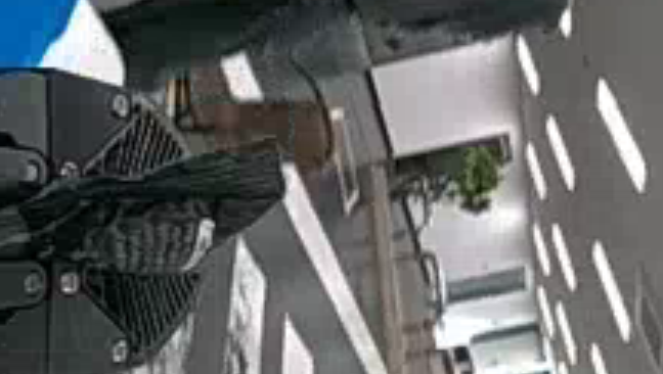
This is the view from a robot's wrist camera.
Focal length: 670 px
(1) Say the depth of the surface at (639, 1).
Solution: 4.733 metres.
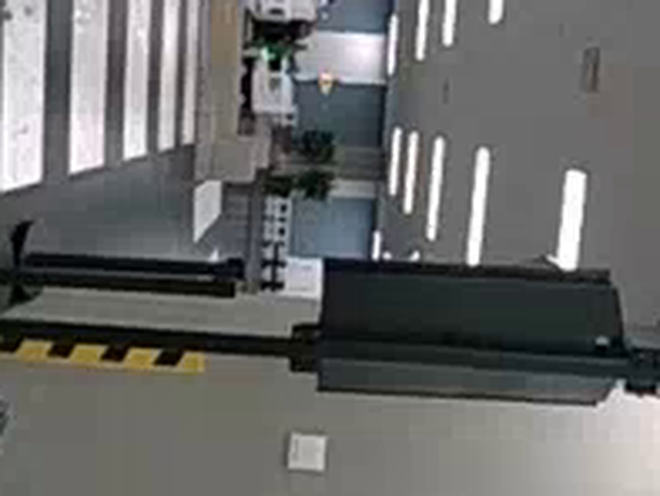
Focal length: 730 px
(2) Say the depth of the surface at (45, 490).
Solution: 2.552 metres.
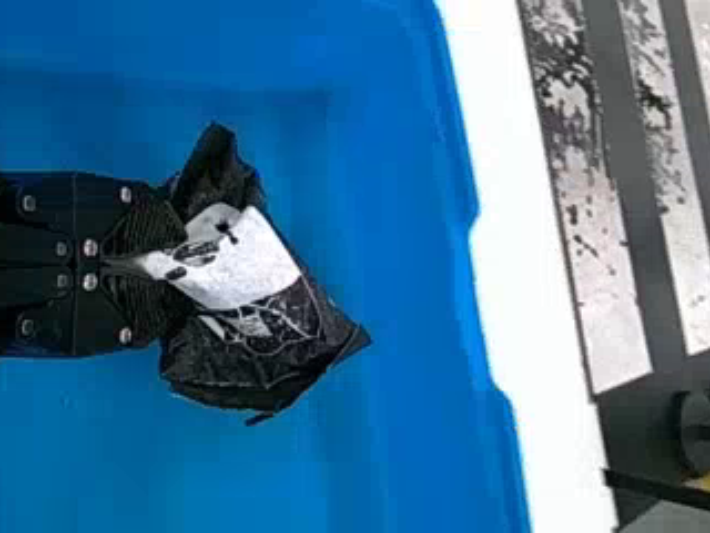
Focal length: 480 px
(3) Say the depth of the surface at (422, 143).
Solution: 0.232 metres.
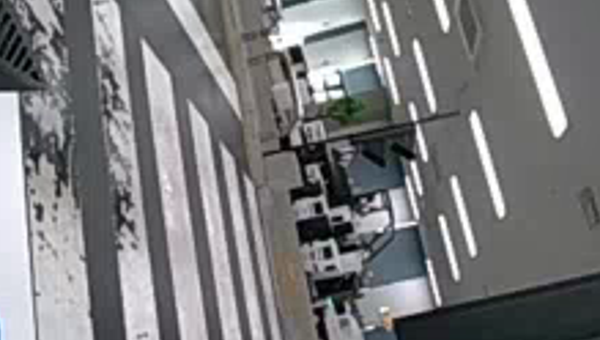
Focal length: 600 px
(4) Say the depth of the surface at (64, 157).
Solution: 2.463 metres.
